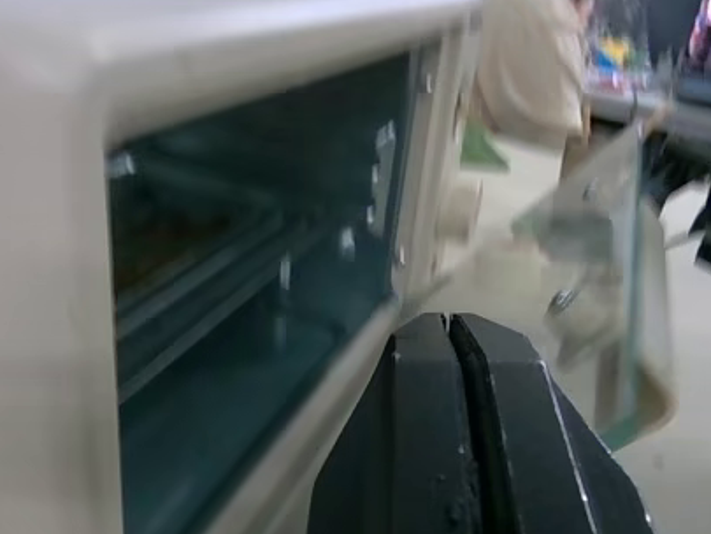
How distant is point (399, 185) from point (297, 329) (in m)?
0.10

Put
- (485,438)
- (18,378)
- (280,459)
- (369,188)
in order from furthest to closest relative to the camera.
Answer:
(369,188) → (280,459) → (18,378) → (485,438)

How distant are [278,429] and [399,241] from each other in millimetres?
148

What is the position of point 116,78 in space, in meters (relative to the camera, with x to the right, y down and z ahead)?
(-0.039, -0.031, 0.116)

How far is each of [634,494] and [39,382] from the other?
0.349ft

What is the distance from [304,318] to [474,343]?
11.96 inches

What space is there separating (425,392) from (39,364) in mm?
86

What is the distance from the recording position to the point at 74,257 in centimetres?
12.2

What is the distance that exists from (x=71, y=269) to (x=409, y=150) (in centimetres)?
26.5

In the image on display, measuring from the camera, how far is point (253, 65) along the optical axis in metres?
0.15

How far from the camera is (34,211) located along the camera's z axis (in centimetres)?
11.9

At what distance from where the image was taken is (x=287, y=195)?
0.40m

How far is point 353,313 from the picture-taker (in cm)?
38.1

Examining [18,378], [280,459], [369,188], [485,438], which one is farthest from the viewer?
[369,188]

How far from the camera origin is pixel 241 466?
0.27 m

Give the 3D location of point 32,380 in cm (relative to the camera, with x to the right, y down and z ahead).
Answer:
(-5.9, 2.1, 12.9)

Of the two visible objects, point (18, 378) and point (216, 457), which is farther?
point (216, 457)

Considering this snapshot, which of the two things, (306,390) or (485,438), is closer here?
(485,438)

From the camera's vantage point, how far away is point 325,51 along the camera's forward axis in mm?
187

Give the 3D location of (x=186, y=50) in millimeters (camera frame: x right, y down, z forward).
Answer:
(-32, -41, 134)

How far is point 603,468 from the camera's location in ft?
0.21

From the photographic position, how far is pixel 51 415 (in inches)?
5.08

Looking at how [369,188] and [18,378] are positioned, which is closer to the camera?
[18,378]
